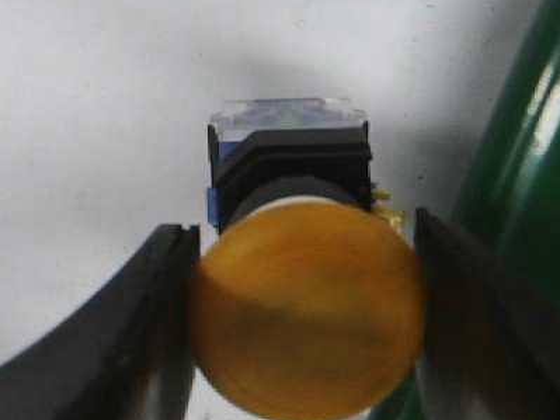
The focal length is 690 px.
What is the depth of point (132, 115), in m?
0.23
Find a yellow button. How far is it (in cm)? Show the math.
Pixel: (308, 315)
Edges: (190, 312), (424, 312)
Apparent size = 424 - 190 = 234 px
Physical size ~ 3.7 cm
Distance = focal length * physical size / apparent size = 690 * 3.7 / 234 = 10.9 cm
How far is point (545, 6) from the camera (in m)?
0.18
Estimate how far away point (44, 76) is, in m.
0.23
